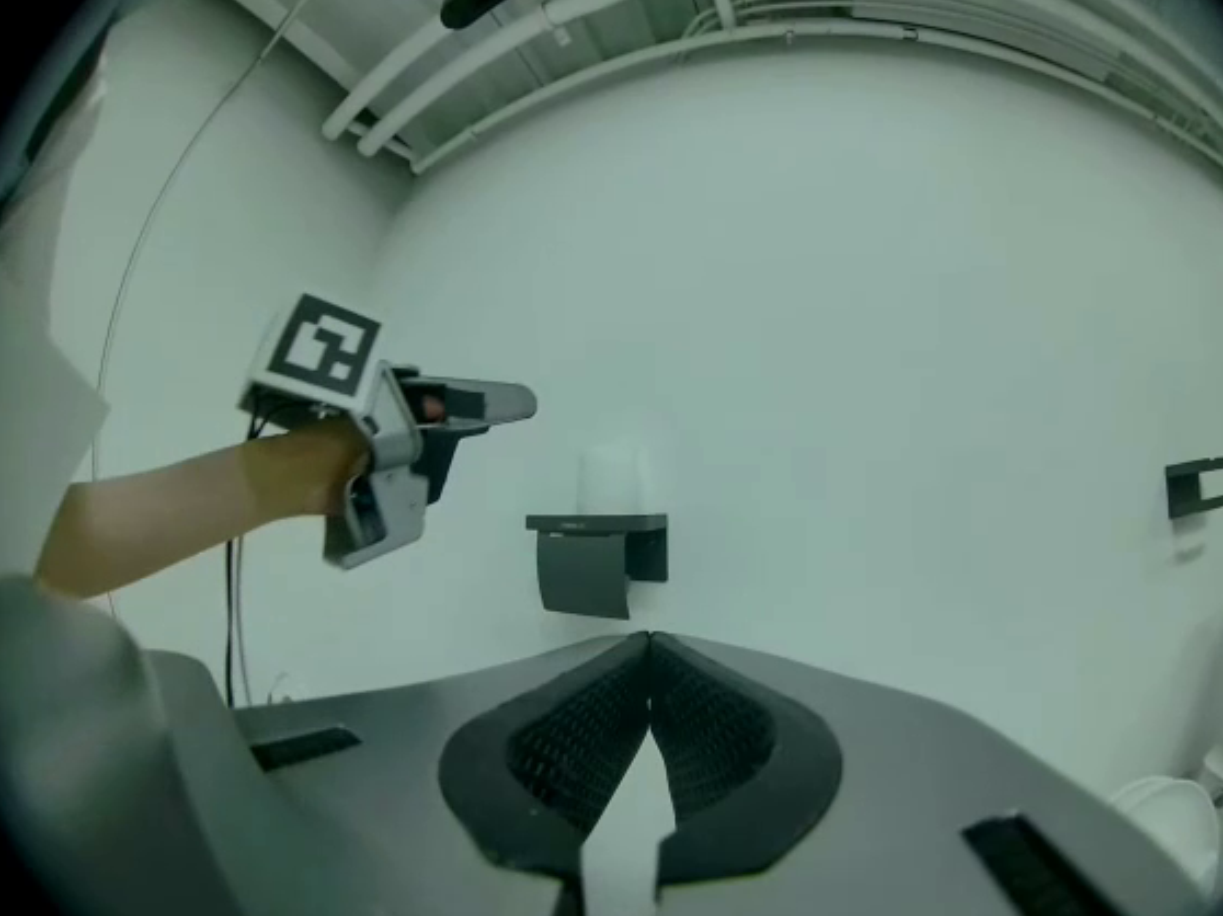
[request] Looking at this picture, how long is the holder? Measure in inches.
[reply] 6.9
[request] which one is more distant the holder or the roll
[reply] roll
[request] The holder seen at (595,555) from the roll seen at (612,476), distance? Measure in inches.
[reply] 4.5
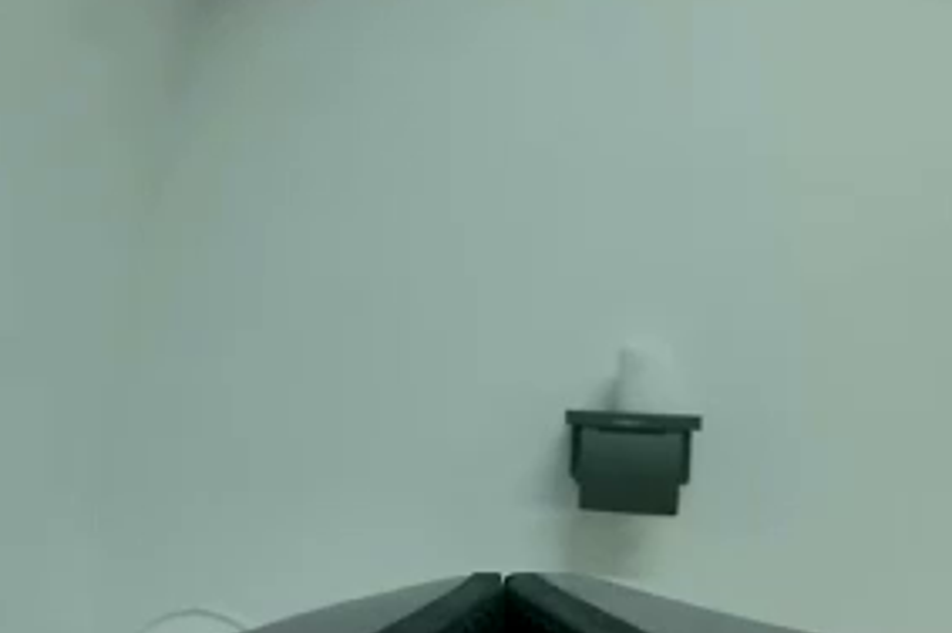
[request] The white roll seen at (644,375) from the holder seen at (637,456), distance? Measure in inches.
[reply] 4.6
